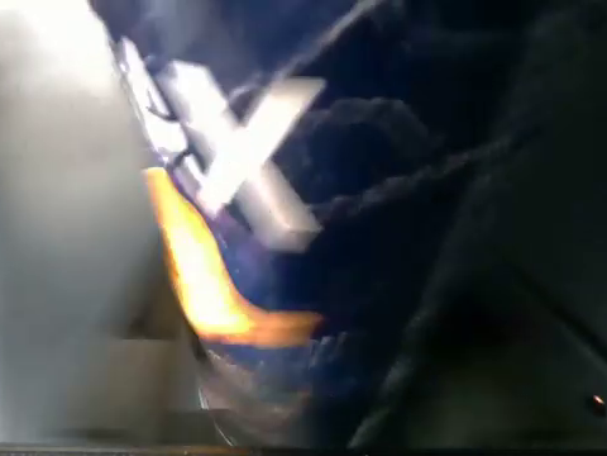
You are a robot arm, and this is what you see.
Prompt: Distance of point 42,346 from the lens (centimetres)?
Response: 17.5cm

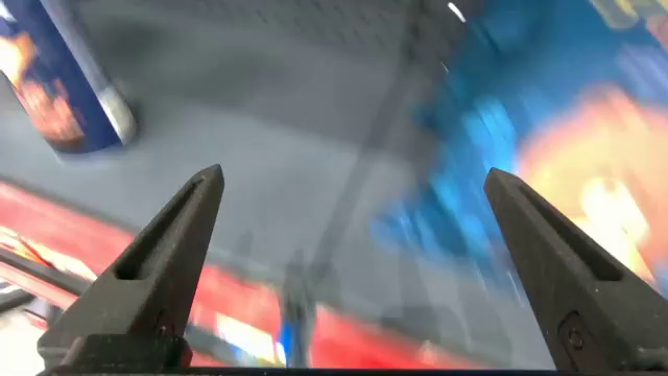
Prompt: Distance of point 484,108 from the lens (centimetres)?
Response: 21.9cm

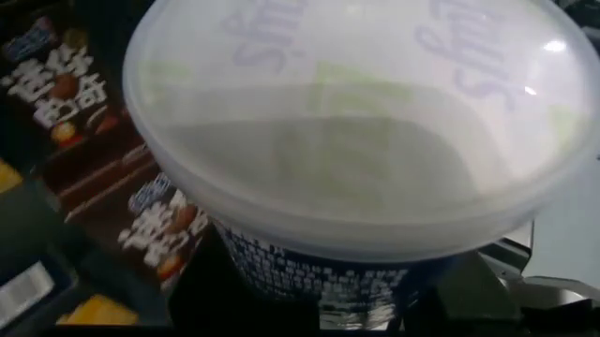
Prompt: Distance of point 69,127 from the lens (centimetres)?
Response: 33.3cm

